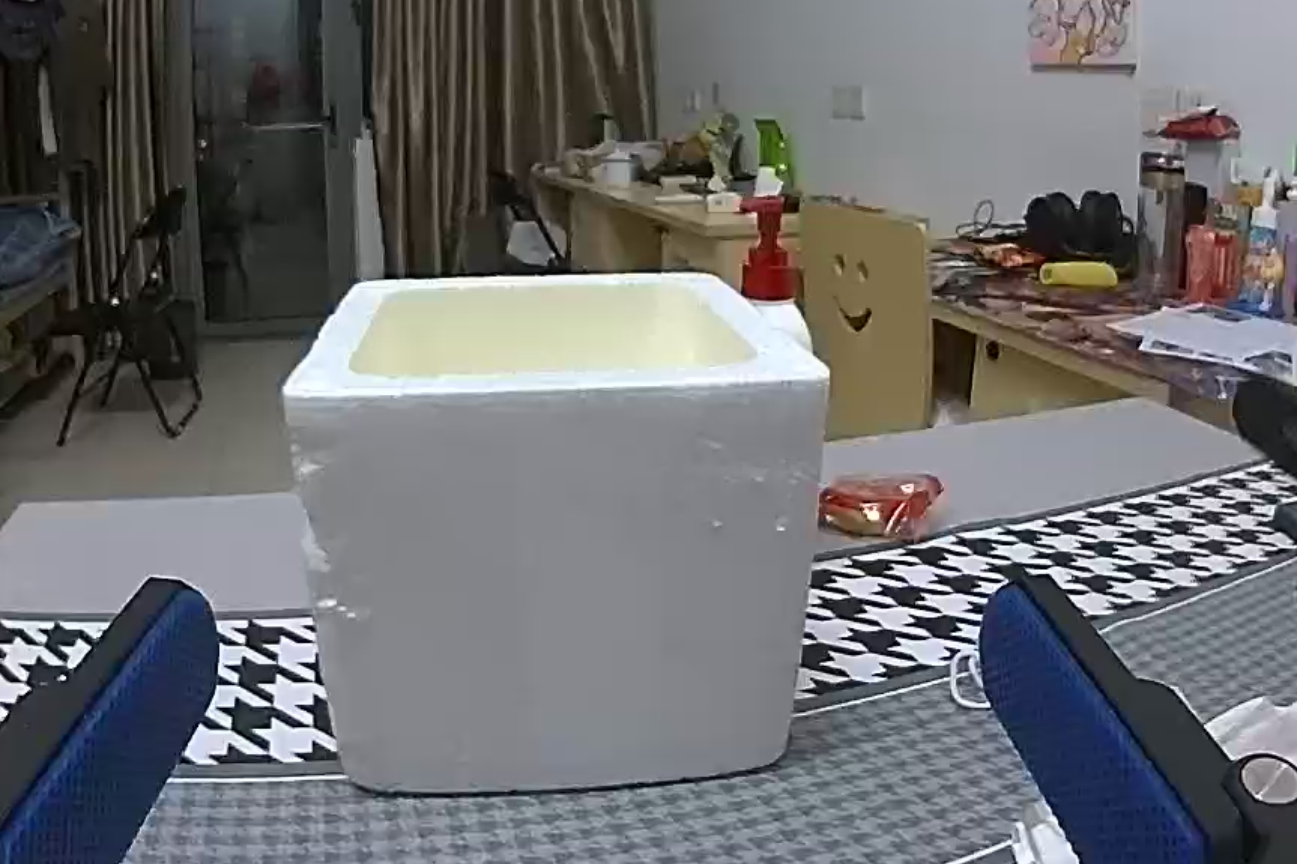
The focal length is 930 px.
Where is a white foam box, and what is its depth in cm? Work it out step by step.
Pixel: (552, 486)
Endpoints: (307, 541), (815, 523)
Span in pixels = sqrt((815 - 307)**2 + (541 - 523)**2) = 508 px
Real span ~ 16.5 cm
Depth = focal length * real span / span in pixels = 930 * 16.5 / 508 = 30.2 cm
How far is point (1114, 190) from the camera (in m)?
1.523
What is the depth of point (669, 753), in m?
0.311
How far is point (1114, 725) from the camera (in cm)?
7.5
